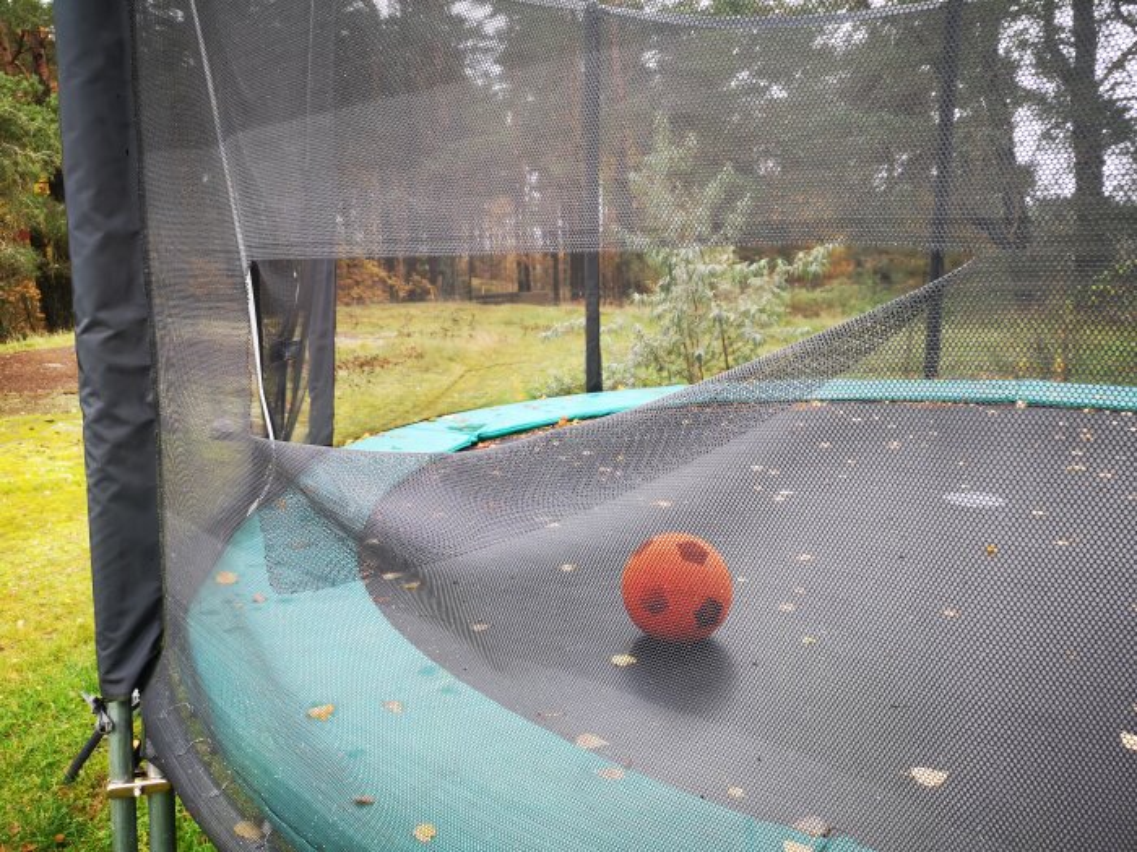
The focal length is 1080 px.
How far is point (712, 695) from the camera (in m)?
1.892
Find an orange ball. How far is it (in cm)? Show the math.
Position in the image: (678, 588)
Edges: (637, 549), (718, 627)
Size in the image = √((718 − 637)² + (627 − 549)²) = 112 px
Real size ≈ 20.0 cm
Distance = focal length × real size / size in the image = 1080 × 20.0 / 112 = 192.9 cm
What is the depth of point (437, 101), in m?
2.086
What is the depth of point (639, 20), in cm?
189.3
